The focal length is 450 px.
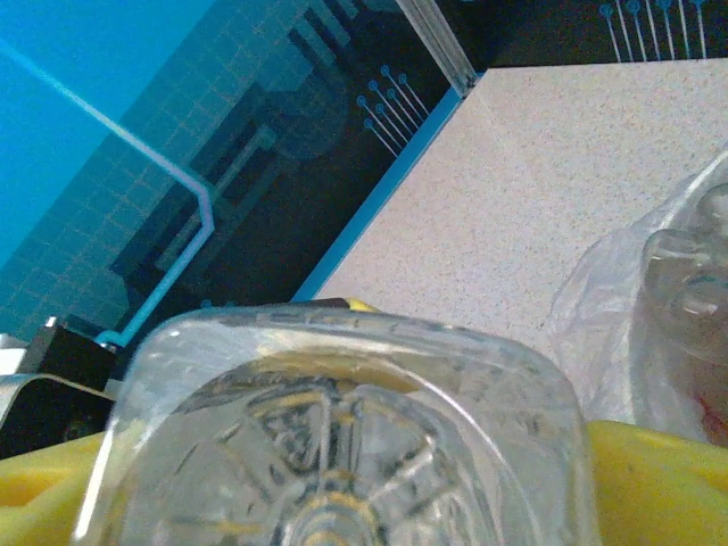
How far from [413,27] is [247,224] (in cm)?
47.8

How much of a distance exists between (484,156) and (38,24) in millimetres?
639

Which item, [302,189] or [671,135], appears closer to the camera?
[671,135]

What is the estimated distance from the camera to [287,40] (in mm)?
715

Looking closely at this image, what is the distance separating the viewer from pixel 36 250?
62.9 cm

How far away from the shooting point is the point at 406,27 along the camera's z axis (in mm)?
818

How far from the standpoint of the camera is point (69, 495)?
0.215 feet

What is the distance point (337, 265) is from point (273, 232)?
0.432 ft

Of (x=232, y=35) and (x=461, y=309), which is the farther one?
(x=232, y=35)

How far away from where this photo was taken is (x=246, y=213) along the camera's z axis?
77.5cm

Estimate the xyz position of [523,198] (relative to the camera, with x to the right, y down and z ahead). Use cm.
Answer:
(22.4, -11.2, 62.9)

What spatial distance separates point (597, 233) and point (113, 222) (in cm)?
67.2

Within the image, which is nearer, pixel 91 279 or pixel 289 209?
pixel 91 279

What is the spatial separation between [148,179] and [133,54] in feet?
0.567

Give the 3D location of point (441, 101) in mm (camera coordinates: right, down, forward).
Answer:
(157, -362, 914)

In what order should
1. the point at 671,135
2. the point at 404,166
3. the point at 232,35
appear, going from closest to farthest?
the point at 671,135 → the point at 232,35 → the point at 404,166

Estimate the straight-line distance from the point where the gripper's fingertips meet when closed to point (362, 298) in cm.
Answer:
64.3

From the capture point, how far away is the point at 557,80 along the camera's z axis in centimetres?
70.9

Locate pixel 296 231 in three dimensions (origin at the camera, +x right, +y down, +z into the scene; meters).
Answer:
(-0.130, -0.087, 0.838)

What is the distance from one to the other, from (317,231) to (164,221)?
0.276 meters

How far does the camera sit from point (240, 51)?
685mm

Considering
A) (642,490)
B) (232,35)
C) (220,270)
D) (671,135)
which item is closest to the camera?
(642,490)

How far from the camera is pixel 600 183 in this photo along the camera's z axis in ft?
1.847

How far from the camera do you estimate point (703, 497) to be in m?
0.061

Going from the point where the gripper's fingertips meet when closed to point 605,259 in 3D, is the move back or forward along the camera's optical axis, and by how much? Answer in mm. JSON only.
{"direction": "forward", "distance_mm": 91}

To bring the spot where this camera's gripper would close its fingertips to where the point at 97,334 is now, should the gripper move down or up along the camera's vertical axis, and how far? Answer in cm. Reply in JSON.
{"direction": "down", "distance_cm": 5.8}

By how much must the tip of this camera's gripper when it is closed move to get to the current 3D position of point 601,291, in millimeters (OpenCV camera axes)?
(94, -29, 86)
